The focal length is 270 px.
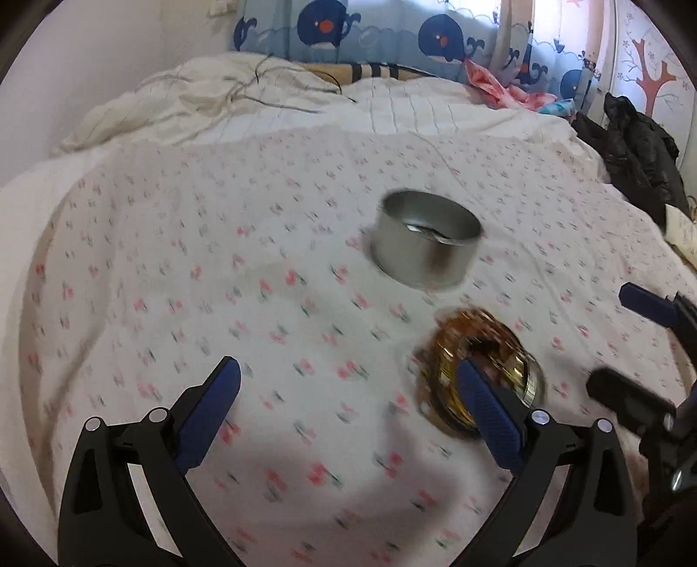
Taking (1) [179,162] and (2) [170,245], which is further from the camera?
(1) [179,162]

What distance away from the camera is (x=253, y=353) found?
0.181 metres

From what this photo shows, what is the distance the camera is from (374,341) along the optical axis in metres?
0.189

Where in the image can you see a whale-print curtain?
(392, 39)

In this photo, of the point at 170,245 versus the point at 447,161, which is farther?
the point at 447,161

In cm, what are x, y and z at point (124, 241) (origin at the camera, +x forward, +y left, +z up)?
(24.2, 27.1, 5.2)

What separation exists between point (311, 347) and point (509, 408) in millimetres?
143

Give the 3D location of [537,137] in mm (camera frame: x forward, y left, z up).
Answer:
(552, -563, 433)

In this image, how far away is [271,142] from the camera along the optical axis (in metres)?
0.431

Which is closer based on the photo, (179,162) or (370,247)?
(370,247)

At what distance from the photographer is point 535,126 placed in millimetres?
570

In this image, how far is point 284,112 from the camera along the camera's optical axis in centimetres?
54.7

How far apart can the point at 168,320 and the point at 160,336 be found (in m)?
0.017

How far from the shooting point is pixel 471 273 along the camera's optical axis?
0.240 metres

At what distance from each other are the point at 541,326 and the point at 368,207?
22.8cm

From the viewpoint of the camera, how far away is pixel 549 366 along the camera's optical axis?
16.8 cm

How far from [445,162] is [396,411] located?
1.287ft

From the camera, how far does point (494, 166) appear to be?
1.324ft
